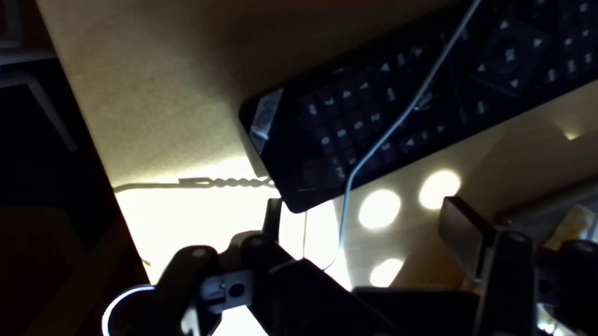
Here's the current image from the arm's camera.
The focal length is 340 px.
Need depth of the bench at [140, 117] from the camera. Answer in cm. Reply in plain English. Its depth is about 15.6 centimetres.
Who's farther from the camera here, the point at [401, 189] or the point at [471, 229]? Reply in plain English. That would be the point at [401, 189].
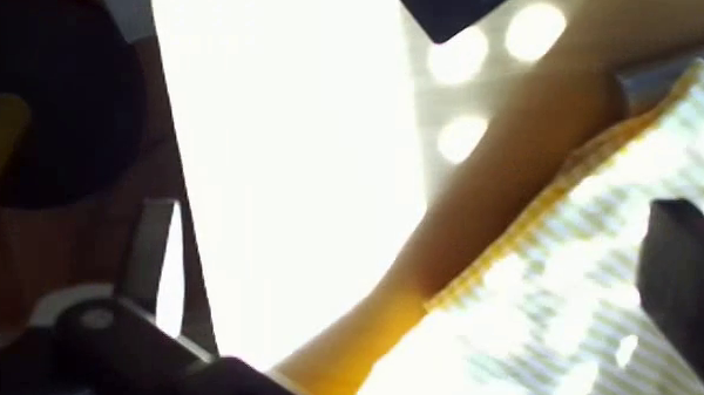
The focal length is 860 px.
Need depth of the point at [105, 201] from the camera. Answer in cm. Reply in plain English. Its depth is about 133.2 centimetres.
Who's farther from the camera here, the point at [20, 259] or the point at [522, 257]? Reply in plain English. That would be the point at [20, 259].
